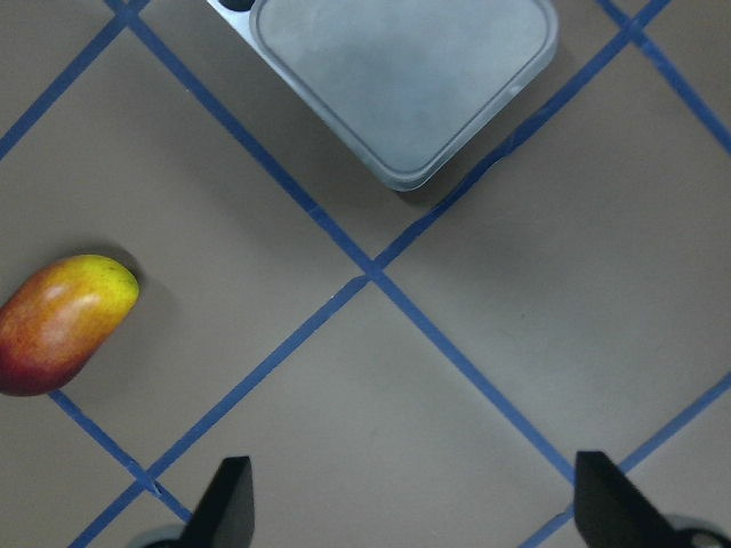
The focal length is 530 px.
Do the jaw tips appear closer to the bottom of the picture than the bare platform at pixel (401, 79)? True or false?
True.
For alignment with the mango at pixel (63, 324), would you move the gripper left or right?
left
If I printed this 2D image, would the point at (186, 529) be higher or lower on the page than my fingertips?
Lower.
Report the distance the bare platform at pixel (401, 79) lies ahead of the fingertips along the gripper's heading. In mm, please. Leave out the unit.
183
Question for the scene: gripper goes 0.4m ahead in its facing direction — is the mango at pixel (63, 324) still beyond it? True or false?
False.
